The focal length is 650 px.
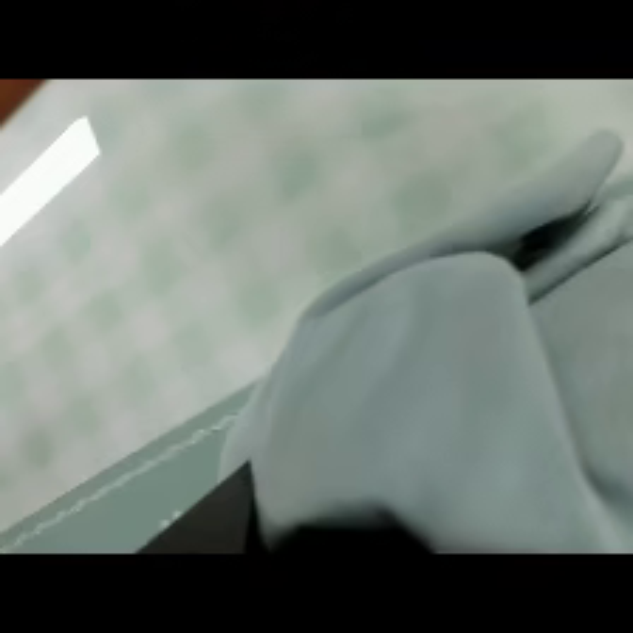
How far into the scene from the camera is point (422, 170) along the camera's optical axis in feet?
1.646

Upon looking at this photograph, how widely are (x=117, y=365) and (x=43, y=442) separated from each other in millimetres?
138

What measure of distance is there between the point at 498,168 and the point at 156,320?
13.21 inches

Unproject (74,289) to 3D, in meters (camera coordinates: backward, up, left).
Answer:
(-0.667, 0.064, 0.206)

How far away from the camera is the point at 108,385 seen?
2.173ft

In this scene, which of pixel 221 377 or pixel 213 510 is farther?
pixel 221 377

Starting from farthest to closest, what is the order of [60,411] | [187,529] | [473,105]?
1. [60,411]
2. [473,105]
3. [187,529]

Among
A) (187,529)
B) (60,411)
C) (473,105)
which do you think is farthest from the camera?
(60,411)

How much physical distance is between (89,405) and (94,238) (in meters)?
0.173

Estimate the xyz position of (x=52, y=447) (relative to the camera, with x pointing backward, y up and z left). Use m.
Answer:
(-0.707, -0.105, 0.243)

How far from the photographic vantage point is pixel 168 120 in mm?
594

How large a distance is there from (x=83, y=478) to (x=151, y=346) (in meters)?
0.173

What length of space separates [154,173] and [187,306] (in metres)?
0.128

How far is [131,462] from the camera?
65.9 cm

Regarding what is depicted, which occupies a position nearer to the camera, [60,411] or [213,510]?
[213,510]

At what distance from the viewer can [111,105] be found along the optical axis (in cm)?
62.0

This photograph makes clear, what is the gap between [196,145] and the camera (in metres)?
0.584

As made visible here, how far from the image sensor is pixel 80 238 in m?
0.655

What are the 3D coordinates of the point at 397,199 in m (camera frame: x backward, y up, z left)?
(-0.513, 0.121, -0.097)

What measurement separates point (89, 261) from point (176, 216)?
115 mm

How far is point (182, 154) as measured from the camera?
0.591 metres

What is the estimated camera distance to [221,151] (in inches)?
22.60

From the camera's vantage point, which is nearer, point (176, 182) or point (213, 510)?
point (213, 510)
